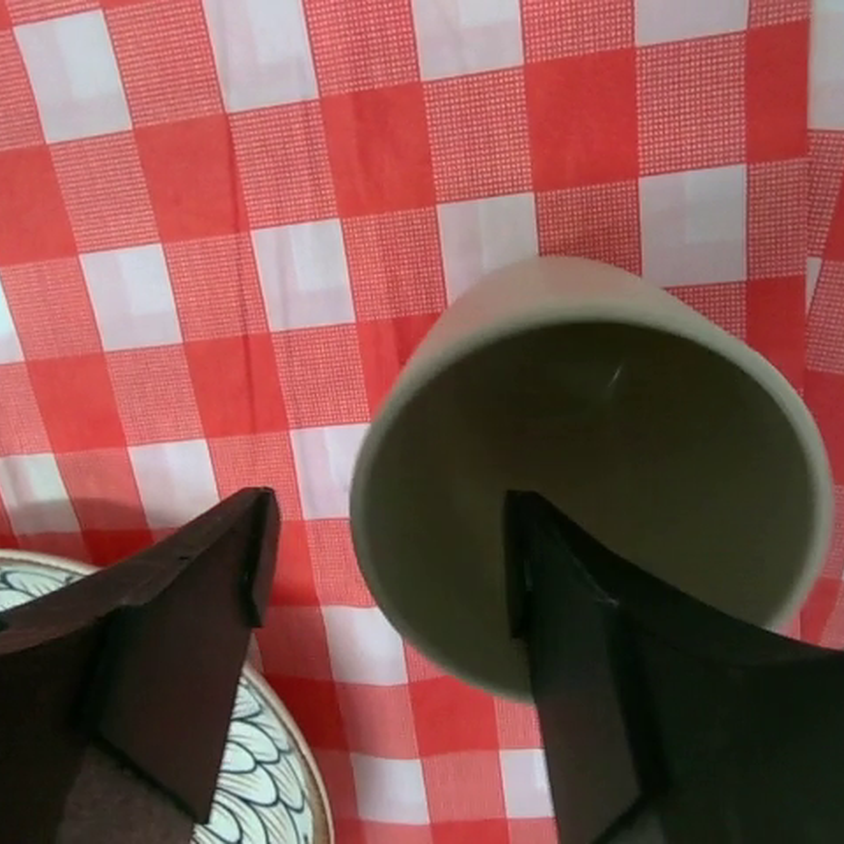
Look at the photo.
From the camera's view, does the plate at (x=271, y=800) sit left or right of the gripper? Left.
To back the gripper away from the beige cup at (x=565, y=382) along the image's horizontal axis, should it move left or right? Left.
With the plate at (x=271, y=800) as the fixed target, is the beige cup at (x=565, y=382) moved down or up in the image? Down.
